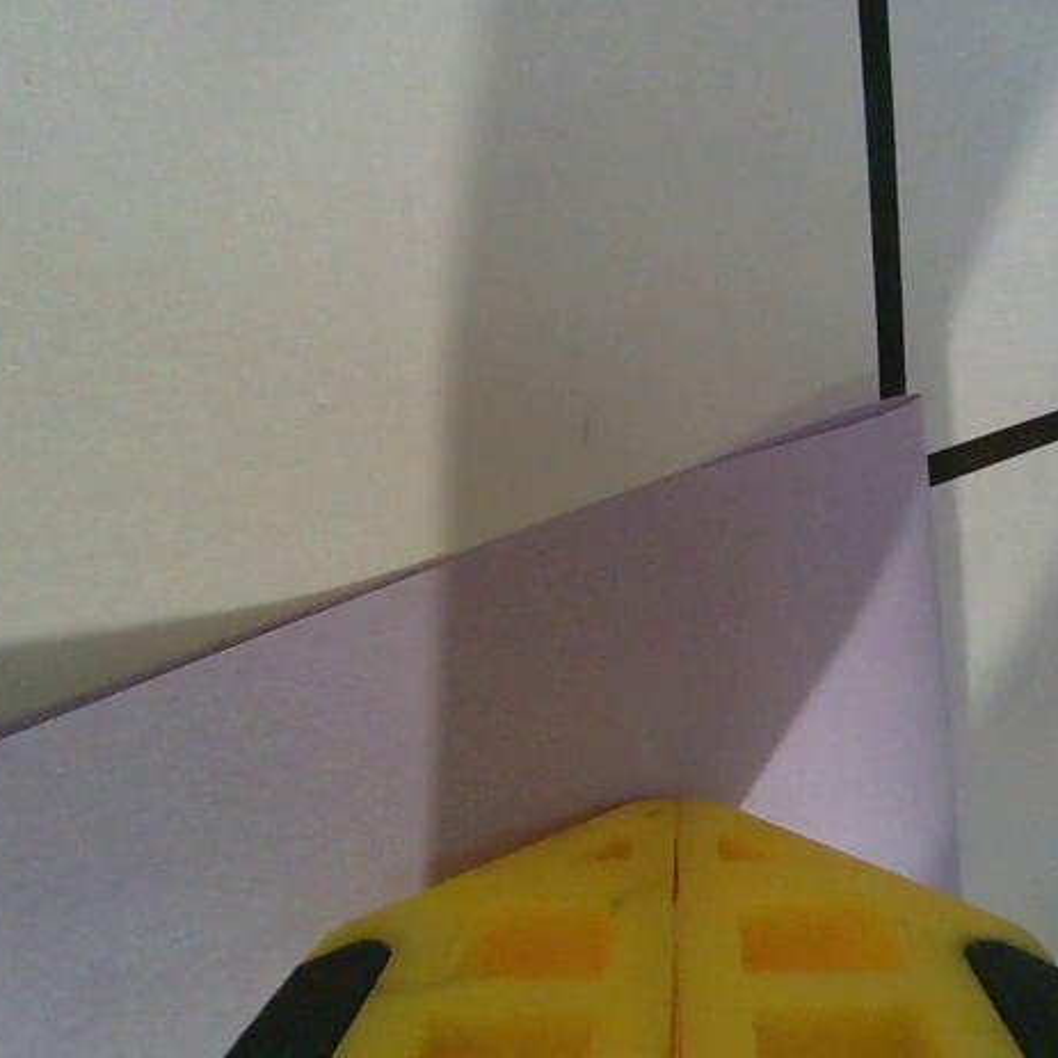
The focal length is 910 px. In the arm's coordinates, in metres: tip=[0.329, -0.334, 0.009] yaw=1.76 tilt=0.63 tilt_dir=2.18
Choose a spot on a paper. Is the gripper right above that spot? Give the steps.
Paper: at (718, 634)
Going straight down, the gripper lands at: (668, 843)
Offset right in the picture ≈ 0.006 m
Offset up in the picture ≈ 0.022 m
Picture right, in the arm's axes = (cos(yaw), sin(yaw)) = (cos(1.76), sin(1.76)) = (-0.188, 0.982)
Picture up, in the arm's axes = (-sin(yaw), cos(yaw)) = (-0.982, -0.188)
Move = offset right × picture right + offset up × picture up = 0.006 × (-0.188, 0.982) + 0.022 × (-0.982, -0.188) = (-0.023, 0.002) m
Goal = tip + move = (0.329, -0.334) + (-0.023, 0.002) = (0.306, -0.332) m
Distance to move = √((-0.023)² + 0.002²) = 0.023 m
Lined up (within 0.02 m)? 0.023 ≥ 0.02, so no
